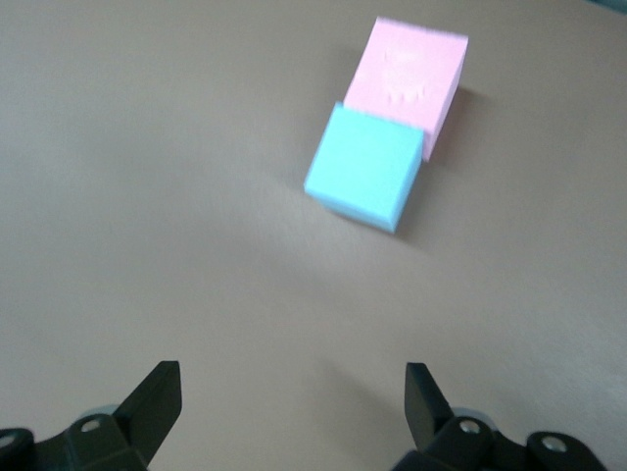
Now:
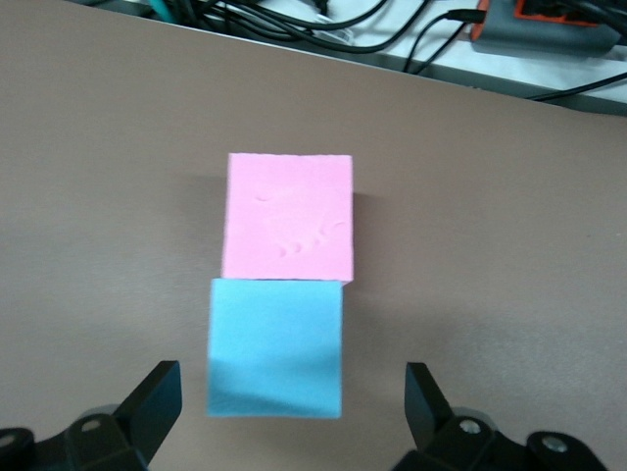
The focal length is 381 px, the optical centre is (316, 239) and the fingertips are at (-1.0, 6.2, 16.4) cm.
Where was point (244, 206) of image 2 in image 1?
[373, 58]
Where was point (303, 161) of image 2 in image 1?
[429, 36]
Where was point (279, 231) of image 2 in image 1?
[392, 83]
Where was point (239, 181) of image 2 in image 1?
[375, 39]
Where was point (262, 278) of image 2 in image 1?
[369, 112]
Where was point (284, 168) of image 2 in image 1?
[412, 38]
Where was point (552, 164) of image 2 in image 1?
out of view
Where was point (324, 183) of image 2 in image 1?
[439, 55]
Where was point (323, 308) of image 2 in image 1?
[404, 147]
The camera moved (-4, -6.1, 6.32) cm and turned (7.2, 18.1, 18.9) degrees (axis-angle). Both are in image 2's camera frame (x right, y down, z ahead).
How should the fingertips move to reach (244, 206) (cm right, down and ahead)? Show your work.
Match in image 1: (373, 58)
Lens distortion: small
Without the rotation = (373, 58) rotated by (-7.2, -18.1, -18.9) degrees = (201, 121)
Shift in y = 121 - 206 = -85 px
Pixels from centre = 121 - 239 = -118 px
Depth = (focal length · move down - pixels from centre · move ahead) / shift = (381 · (-6.1) - (-118) · 6.32) / (-85) = (-2324.1 - (-745.76)) / (-85) = -1578.34 / (-85) = 18.6 cm
Right of the camera = (x - centre x) · depth / focal length = (244 - 316) · 18.6 / 381 = -3.5 cm
Down from the camera = (y - centre y) · depth / focal length = (206 - 239) · 18.6 / 381 = -1.6 cm
Offset = (right, down, depth) - fingertips = (-3.5, -1.6, 18.6) - (-1.0, 6.2, 16.4) = (-2.5, -7.8, 2.2) cm
Would the fingertips close on that exact spot? no
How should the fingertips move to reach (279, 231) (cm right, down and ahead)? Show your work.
Match in image 1: (392, 83)
Lens distortion: small
Without the rotation = (392, 83) rotated by (-7.2, -18.1, -18.9) degrees = (227, 139)
Shift in y = 139 - 231 = -92 px
Pixels from centre = 139 - 239 = -100 px
Depth = (focal length · move down - pixels from centre · move ahead) / shift = (381 · (-6.1) - (-100) · 6.32) / (-92) = (-2324.1 - (-632)) / (-92) = -1692.1 / (-92) = 18.4 cm
Right of the camera = (x - centre x) · depth / focal length = (279 - 316) · 18.4 / 381 = -1.8 cm
Down from the camera = (y - centre y) · depth / focal length = (231 - 239) · 18.4 / 381 = -0.4 cm
Offset = (right, down, depth) - fingertips = (-1.8, -0.4, 18.4) - (-1.0, 6.2, 16.4) = (-0.8, -6.6, 2.0) cm
Would the fingertips close on that exact spot? no
